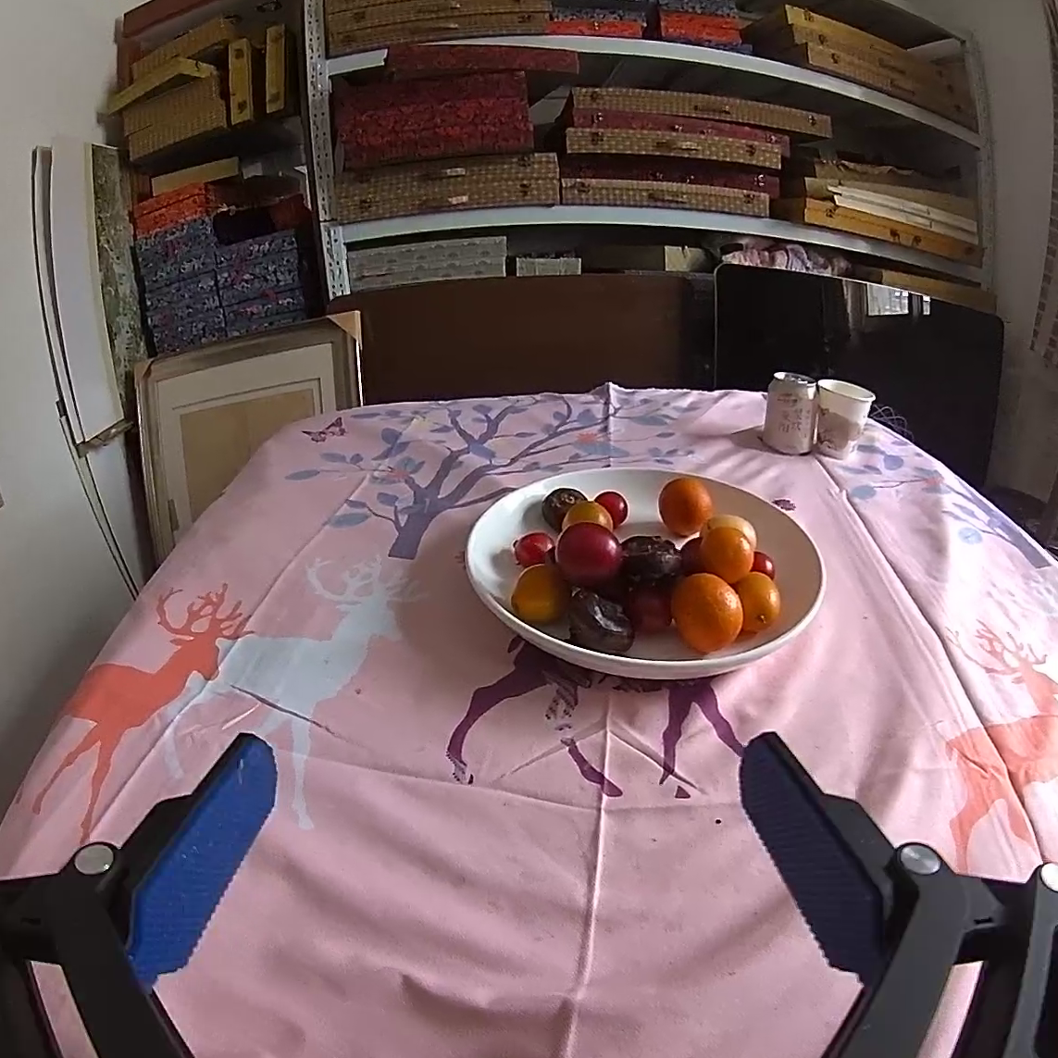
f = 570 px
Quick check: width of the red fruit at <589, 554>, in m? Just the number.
0.040

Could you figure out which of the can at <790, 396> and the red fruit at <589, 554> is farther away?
can

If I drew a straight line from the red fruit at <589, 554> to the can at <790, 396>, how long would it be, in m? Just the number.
0.423

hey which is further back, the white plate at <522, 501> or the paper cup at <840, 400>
paper cup

